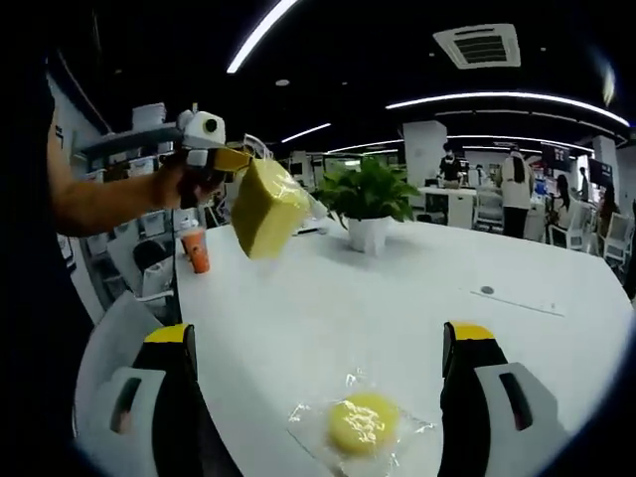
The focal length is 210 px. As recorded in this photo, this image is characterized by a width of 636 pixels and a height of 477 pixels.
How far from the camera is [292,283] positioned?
578 millimetres

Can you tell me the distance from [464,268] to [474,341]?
0.59 metres

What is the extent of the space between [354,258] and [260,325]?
0.40m

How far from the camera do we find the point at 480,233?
794 mm

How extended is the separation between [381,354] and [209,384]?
11.51 inches

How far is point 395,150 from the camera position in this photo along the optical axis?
17.713 ft

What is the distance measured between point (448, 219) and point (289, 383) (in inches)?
125.66

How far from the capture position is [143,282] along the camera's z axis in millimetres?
853

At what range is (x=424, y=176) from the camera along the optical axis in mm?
4950

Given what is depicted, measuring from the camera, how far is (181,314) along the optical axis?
0.43 metres

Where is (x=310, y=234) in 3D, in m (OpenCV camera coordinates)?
(-0.047, -0.003, 1.062)

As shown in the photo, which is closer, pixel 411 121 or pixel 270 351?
pixel 270 351

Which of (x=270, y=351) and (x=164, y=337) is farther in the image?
(x=270, y=351)

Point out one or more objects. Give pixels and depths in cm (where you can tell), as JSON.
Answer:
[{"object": "potted plant", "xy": [368, 204], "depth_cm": 62.6}, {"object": "yellow block", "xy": [266, 209], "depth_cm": 17.8}, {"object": "clear plastic sheet", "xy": [308, 429]}, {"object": "small orange cup", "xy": [197, 250], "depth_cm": 64.6}]

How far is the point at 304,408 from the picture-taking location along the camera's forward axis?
0.21m

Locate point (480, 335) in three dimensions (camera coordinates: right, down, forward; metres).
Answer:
(0.078, 0.049, 0.070)

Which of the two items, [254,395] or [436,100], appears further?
[436,100]

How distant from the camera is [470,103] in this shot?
3054mm
